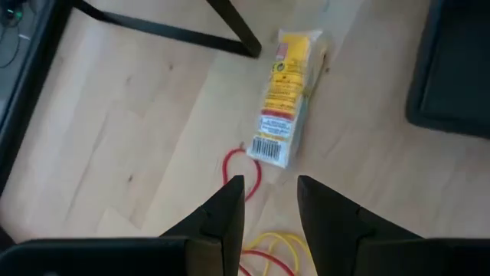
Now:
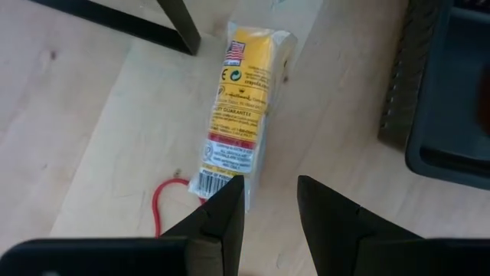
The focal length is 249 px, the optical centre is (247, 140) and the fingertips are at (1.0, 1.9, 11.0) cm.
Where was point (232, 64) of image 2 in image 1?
[279, 60]
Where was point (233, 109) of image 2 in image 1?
[277, 91]
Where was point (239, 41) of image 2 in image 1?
[284, 42]
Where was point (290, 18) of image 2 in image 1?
[333, 21]
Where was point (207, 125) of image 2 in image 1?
[260, 105]
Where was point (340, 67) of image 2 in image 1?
[377, 55]
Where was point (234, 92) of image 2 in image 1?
[279, 78]
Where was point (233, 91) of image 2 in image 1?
[278, 78]
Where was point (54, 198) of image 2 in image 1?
[163, 160]
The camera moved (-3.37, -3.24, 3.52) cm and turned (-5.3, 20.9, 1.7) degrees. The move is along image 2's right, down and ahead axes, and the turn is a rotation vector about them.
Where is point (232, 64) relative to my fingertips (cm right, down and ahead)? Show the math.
Match in image 1: (279, 60)
Lens distortion: small
With the camera's turn undone = (279, 60) rotated by (5.3, -20.9, -1.7) degrees = (183, 32)
Disparity in x = 183 - 232 = -49 px
Pixels from centre = 183 - 247 = -64 px
Depth = (focal length × move right - pixels from centre × move ahead) / disparity = (249 × (-3.37) - (-64) × 3.52) / (-49) = (-839.13 - (-225.28)) / (-49) = -613.85 / (-49) = 12.5 cm
Right of the camera = (x - centre x) × depth / focal length = (232 - 247) × 12.5 / 249 = -0.8 cm
Down from the camera = (y - centre y) × depth / focal length = (64 - 140) × 12.5 / 249 = -3.8 cm
Offset = (right, down, depth) - fingertips = (-0.8, -3.8, 12.5) - (1.0, 1.9, 11.0) = (-1.8, -5.7, 1.5) cm
Between the fingers? no
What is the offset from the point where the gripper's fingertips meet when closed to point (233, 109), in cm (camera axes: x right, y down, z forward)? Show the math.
Match in image 1: (277, 91)
Lens distortion: small
With the camera's turn undone = (277, 91) rotated by (5.3, -20.9, -1.7) degrees = (182, 65)
Disparity in x = 182 - 233 = -51 px
Pixels from centre = 182 - 247 = -65 px
Depth = (focal length × move right - pixels from centre × move ahead) / disparity = (249 × (-3.37) - (-65) × 3.52) / (-51) = (-839.13 - (-228.8)) / (-51) = -610.33 / (-51) = 12.0 cm
Right of the camera = (x - centre x) × depth / focal length = (233 - 247) × 12.0 / 249 = -0.7 cm
Down from the camera = (y - centre y) × depth / focal length = (109 - 140) × 12.0 / 249 = -1.5 cm
Offset = (right, down, depth) - fingertips = (-0.7, -1.5, 12.0) - (1.0, 1.9, 11.0) = (-1.7, -3.4, 1.0) cm
Between the fingers? no
